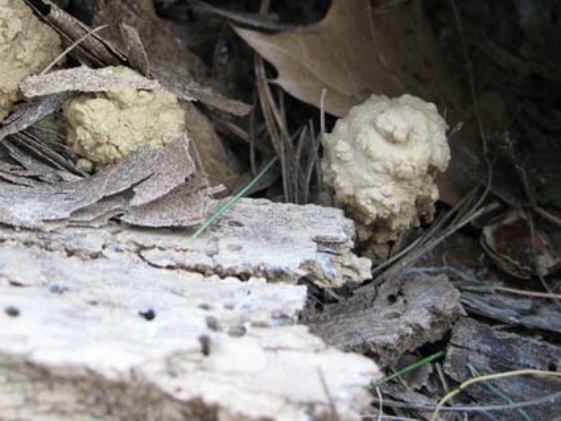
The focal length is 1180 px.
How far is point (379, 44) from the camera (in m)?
0.380
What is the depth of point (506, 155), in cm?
37.0
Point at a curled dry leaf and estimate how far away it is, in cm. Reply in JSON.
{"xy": [370, 49], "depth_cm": 37.7}
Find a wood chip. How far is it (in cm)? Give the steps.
Pixel: (82, 82)
Endpoints: (20, 83), (156, 81)
Apparent span = sqrt((156 - 20)^2 + (83 - 81)^2) = 136 px
Physical span: about 3.6 cm
Distance from the camera = focal length * physical span / apparent span = 1180 * 3.6 / 136 = 31.2 cm
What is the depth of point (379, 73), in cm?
37.5
